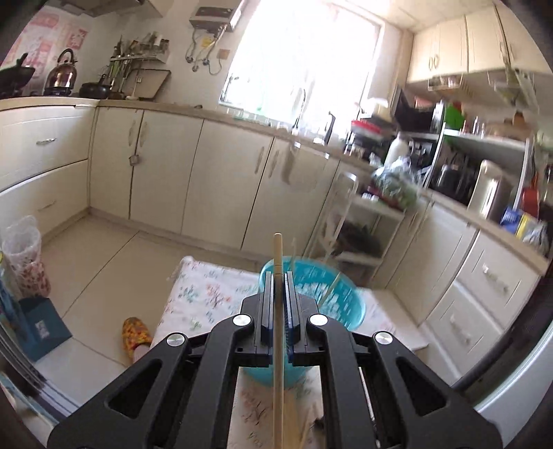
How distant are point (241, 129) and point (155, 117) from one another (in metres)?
0.480

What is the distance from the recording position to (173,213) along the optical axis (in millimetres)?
1117

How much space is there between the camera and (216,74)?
1.257 meters

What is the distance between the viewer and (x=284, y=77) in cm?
135.9

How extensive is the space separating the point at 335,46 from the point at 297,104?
0.692 meters

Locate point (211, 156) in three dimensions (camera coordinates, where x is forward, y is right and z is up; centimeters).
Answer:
(101.1, -32.2, 34.6)

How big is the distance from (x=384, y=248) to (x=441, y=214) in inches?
15.67

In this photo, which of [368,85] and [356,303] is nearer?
[356,303]

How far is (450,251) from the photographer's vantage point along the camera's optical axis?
64.1 centimetres

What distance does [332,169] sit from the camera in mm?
1080

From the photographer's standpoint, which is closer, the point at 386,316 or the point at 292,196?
the point at 386,316

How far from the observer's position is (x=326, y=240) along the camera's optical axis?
1076mm

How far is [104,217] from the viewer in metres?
1.070

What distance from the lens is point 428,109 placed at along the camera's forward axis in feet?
3.480

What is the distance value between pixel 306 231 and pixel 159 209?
0.863 meters

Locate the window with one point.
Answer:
(304, 58)

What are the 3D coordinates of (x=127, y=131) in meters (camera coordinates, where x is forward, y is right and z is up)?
(0.887, -0.819, 0.518)

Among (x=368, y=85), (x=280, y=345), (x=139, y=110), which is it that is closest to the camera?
(x=280, y=345)

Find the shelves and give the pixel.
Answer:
[484,144]
